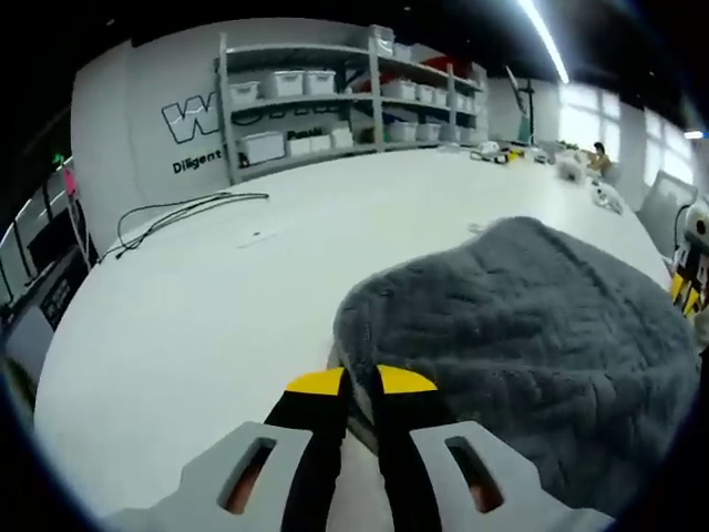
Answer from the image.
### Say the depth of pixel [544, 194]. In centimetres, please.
43.2cm

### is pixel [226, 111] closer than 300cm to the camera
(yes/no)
Yes

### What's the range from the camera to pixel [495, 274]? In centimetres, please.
17.1cm

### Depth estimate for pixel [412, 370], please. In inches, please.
4.4in

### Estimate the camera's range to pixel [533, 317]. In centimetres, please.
12.3cm

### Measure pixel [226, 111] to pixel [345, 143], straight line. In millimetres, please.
1358mm

